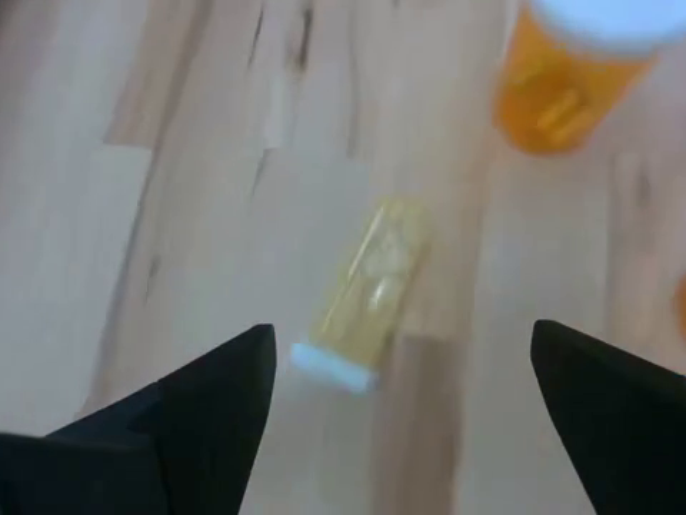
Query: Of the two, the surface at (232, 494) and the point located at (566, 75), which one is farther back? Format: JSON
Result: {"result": "point located at (566, 75)"}
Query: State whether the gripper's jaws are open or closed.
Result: The gripper's jaws are open.
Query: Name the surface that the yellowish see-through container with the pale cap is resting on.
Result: a wooden surface
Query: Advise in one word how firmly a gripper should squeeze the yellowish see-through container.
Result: Gently
